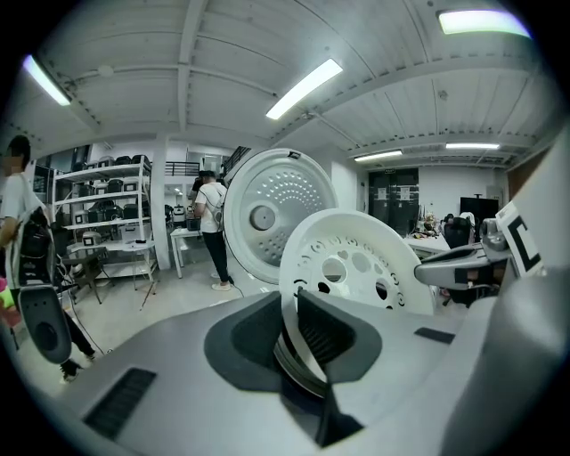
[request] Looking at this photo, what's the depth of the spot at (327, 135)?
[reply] 9.1 ft.
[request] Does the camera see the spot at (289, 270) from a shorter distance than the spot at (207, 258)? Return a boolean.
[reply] True
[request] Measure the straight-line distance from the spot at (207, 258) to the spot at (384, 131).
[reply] 15.9 ft.
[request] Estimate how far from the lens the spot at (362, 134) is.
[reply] 8.2 ft.
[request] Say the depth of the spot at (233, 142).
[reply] 8.7 ft.
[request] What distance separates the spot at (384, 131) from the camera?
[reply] 7.3 ft.
